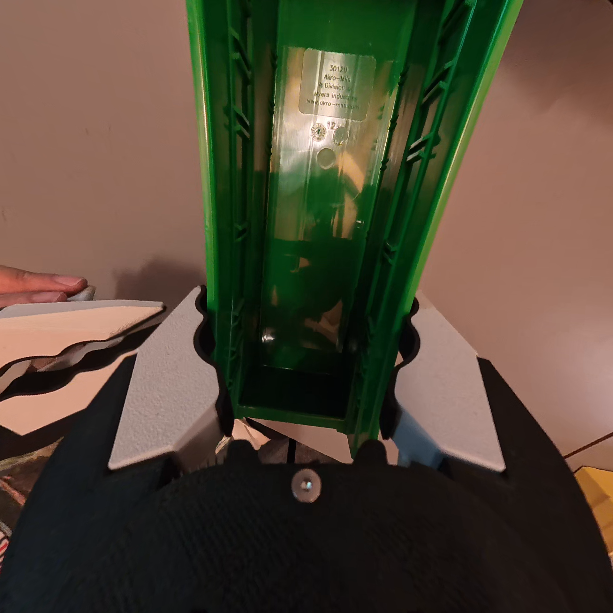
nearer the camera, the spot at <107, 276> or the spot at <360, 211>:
the spot at <360, 211>
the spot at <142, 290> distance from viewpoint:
331 millimeters
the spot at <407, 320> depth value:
102 millimeters
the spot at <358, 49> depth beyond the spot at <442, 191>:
52 millimeters
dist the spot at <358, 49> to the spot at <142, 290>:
328 millimeters
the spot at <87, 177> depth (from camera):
271 millimeters
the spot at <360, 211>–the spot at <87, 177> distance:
294 millimeters
